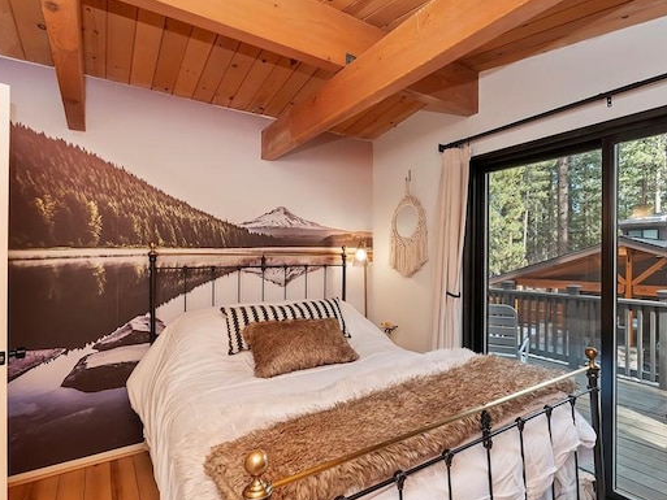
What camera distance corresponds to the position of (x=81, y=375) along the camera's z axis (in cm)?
250

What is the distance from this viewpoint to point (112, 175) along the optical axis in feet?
8.44

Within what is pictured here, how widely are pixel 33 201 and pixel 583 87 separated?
3.25 meters

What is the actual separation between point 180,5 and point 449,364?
2.05 metres

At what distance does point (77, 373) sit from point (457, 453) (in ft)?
7.74

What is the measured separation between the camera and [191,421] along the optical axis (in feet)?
5.03

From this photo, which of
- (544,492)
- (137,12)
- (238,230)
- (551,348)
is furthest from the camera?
(238,230)

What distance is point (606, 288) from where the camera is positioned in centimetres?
202

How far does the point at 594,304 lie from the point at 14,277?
337cm

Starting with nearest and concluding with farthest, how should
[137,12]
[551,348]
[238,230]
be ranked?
[137,12] < [551,348] < [238,230]

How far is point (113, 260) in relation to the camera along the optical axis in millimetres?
2573

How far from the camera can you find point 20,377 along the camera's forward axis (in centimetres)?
234

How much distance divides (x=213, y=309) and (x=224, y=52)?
1.61 metres

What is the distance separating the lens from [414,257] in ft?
10.2

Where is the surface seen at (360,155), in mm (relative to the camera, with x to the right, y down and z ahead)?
(270, -907, 3644)

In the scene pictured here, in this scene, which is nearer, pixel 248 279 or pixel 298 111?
pixel 298 111

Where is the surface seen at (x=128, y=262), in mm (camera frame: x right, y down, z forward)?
(-1353, 87, 2614)

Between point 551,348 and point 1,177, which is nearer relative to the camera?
point 1,177

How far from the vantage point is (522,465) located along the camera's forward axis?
4.41 feet

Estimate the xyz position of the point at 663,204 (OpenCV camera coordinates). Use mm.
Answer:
(1708, -235, 1868)

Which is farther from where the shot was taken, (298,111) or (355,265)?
(355,265)

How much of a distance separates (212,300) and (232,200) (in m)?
0.77

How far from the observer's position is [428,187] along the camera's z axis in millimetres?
3066
